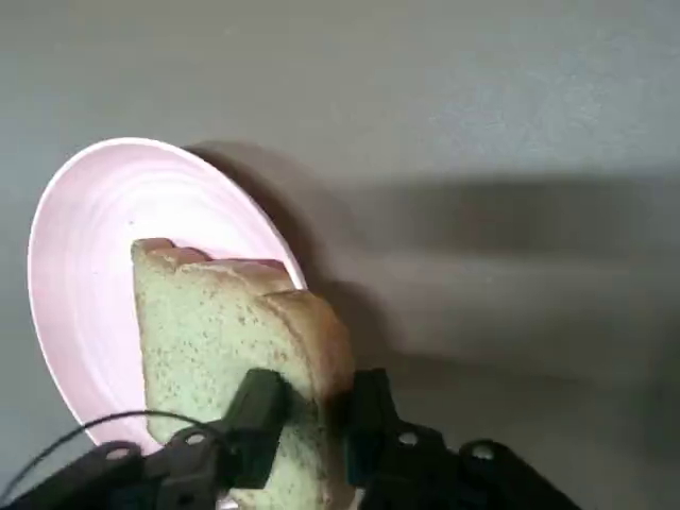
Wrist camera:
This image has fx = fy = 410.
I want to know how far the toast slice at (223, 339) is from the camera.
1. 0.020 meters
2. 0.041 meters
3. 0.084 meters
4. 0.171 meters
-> 4
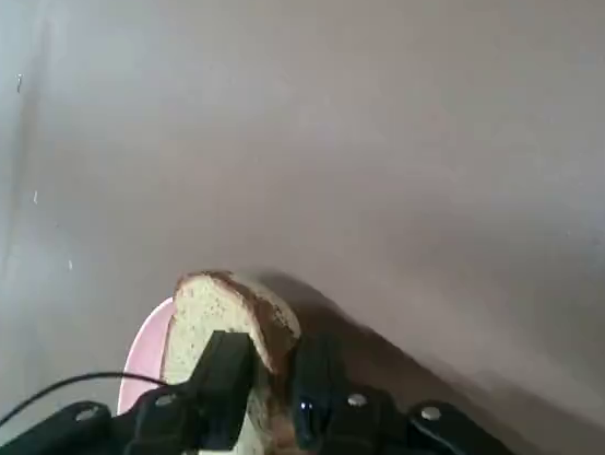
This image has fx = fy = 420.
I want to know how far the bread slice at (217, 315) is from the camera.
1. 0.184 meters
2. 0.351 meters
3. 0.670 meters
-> 1
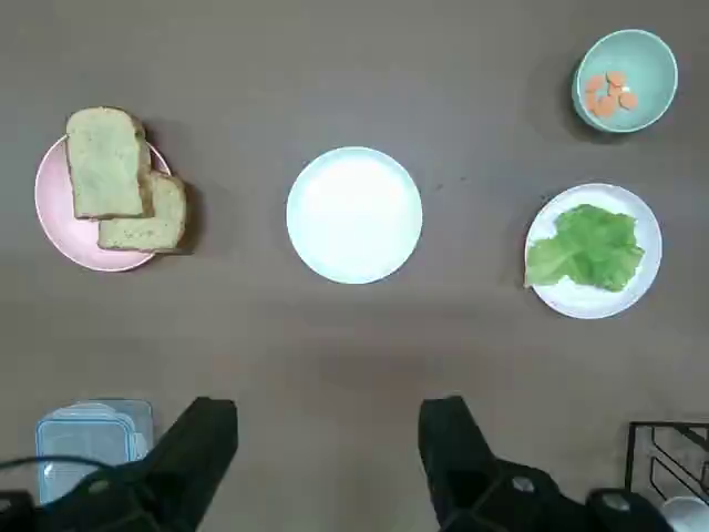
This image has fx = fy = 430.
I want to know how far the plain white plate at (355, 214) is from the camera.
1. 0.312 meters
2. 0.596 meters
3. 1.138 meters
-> 2
